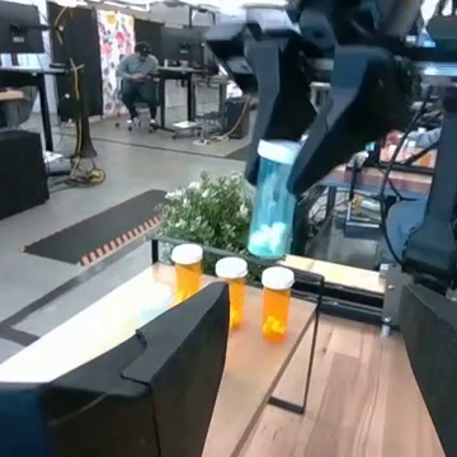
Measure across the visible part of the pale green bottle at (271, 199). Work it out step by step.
Actual span ≈ 2.1 cm
Edge pixels: (254, 197), (295, 202)
Span in pixels = √((295 − 254)² + (202 − 197)²) = 41 px
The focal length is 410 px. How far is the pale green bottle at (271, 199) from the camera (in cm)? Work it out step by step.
Depth = focal length × actual span ÷ span in pixels = 410 × 2.1 ÷ 41 = 21.0 cm
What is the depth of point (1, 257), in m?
2.516
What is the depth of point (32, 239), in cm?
276.8
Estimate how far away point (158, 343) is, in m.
0.070
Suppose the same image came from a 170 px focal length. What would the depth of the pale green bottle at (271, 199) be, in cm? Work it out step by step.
Depth = focal length × actual span ÷ span in pixels = 170 × 2.1 ÷ 41 = 8.7 cm
